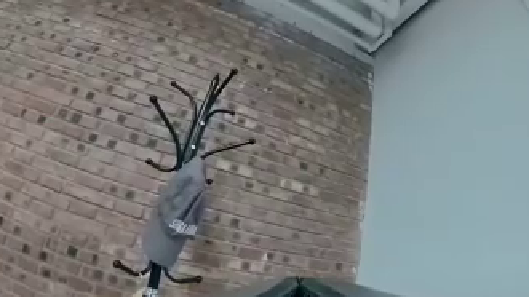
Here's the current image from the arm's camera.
**Question:** the grey cap how wide
**Answer:** Something like 0.115 m.

